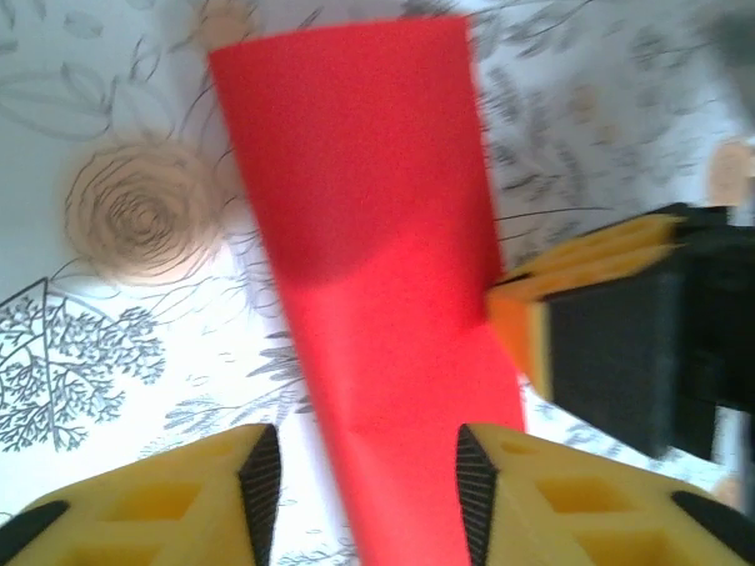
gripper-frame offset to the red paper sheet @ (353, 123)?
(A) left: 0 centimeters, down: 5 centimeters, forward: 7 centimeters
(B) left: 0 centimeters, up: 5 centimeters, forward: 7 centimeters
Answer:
B
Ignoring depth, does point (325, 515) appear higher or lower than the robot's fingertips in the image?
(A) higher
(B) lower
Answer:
B
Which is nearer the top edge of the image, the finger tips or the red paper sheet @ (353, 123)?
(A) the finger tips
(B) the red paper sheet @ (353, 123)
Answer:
B
